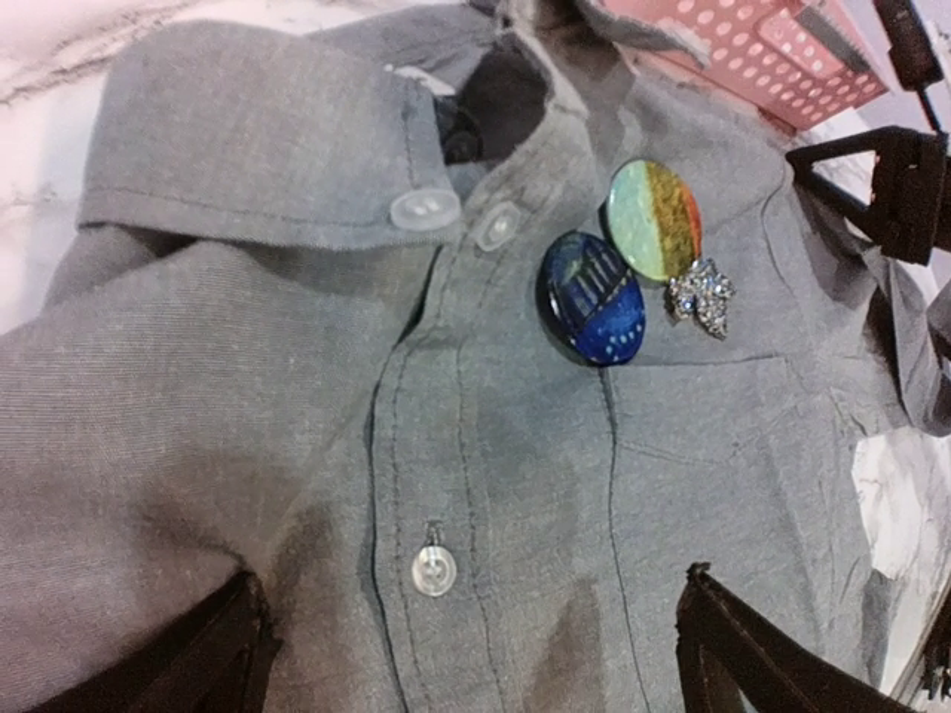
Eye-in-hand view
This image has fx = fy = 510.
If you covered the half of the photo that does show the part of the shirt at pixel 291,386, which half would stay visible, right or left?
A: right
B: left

A

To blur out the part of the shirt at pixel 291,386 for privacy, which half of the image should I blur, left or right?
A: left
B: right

A

